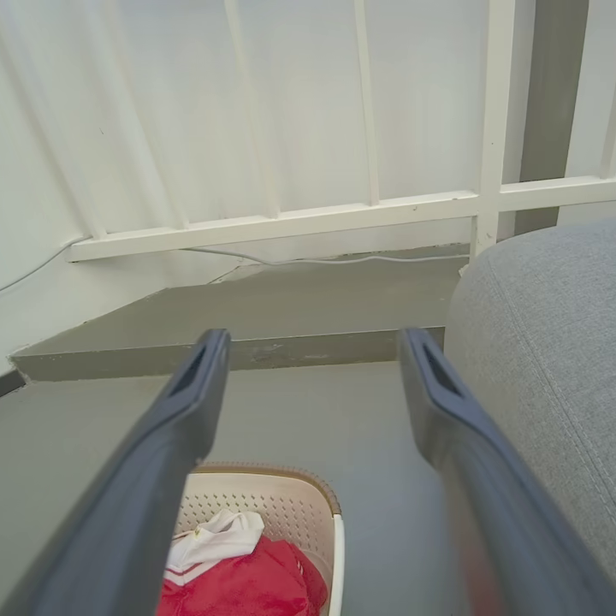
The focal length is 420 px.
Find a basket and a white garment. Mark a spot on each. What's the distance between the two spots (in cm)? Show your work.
Basket: pixel (281, 493), depth ≈ 47.2 cm
White garment: pixel (224, 537), depth ≈ 44.2 cm
Gap across the image ≈ 6.9 cm
Depth gap = 47.2 - 44.2 = 3.0 cm
Total distance = sqrt(gap across the image^2 + depth gap^2) = sqrt(6.9^2 + 3.0^2) = 7.5 cm
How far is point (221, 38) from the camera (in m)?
0.829
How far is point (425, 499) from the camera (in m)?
0.543
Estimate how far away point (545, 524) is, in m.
0.059
